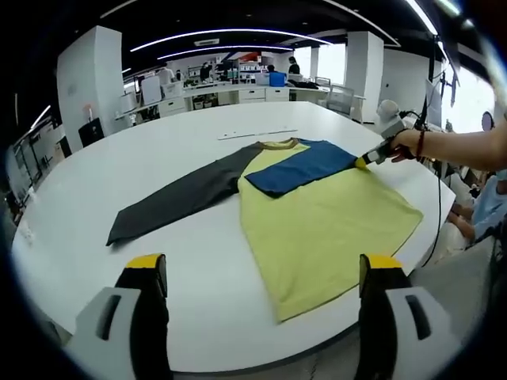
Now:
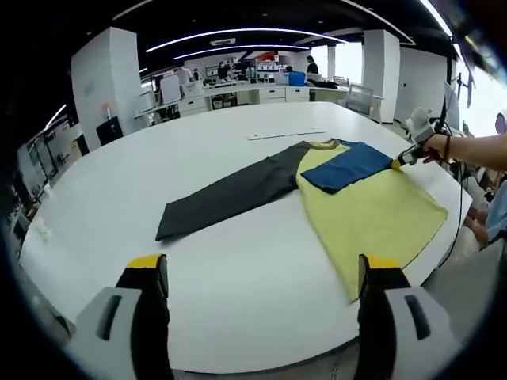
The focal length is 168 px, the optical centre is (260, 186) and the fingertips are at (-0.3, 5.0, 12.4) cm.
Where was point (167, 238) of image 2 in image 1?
[117, 243]
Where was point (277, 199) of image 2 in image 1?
[218, 203]
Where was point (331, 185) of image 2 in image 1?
[275, 188]
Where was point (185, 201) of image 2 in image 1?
[135, 206]
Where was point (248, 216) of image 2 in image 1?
[190, 220]
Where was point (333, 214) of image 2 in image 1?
[273, 221]
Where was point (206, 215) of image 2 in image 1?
[150, 220]
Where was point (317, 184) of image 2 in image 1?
[260, 188]
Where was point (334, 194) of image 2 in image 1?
[279, 198]
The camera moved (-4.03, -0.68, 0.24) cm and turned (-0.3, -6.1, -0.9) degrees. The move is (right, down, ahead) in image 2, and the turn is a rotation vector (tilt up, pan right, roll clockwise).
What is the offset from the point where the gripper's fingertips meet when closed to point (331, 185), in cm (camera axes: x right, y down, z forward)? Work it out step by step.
In image 1: (275, 188)
Lens distortion: too large to triangulate
Depth by eye ~ 32.8 cm
Right of the camera ~ 14.7 cm
Down from the camera ~ -0.1 cm
From the fingertips = (right, down, depth) - fingertips = (14.7, -0.1, 32.8) - (-0.3, 5.0, 12.4) = (15.0, -5.1, 20.4) cm
Between the fingers? no
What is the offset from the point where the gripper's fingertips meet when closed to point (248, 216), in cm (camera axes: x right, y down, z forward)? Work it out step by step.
In image 1: (190, 220)
Lens distortion: too large to triangulate
Depth by eye ~ 28.8 cm
Right of the camera ~ -2.2 cm
Down from the camera ~ 5.3 cm
From the fingertips = (right, down, depth) - fingertips = (-2.2, 5.3, 28.8) - (-0.3, 5.0, 12.4) = (-1.9, 0.3, 16.4) cm
Between the fingers? no
